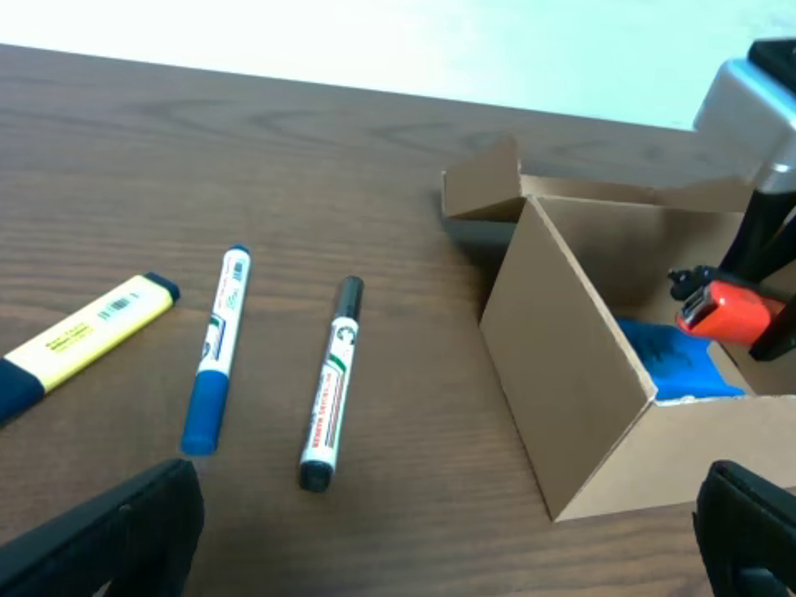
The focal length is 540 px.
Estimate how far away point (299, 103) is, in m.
0.527
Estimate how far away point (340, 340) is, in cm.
29.4
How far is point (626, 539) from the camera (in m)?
0.263
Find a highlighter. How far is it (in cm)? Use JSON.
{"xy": [12, 383], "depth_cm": 23.1}
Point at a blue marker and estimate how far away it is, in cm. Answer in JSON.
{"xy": [221, 334], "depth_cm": 27.8}
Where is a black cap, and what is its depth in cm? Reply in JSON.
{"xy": [350, 292], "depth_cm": 32.6}
